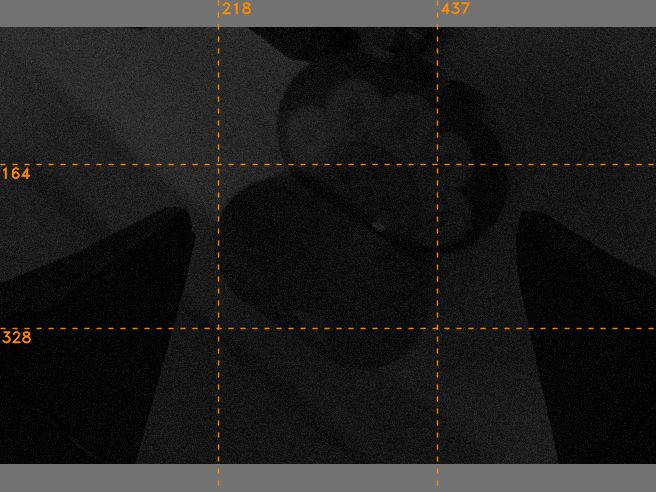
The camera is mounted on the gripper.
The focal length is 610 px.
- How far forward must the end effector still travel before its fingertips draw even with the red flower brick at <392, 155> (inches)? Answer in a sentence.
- Along the gripper's pointing direction, the red flower brick at <392, 155> lies ahead of the fingertips by 0.7 inches.
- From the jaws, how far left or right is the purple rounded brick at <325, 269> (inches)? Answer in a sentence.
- The horizontal offset in the image from the tool tip to the purple rounded brick at <325, 269> is 0.3 inches left.
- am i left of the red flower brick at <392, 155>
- yep
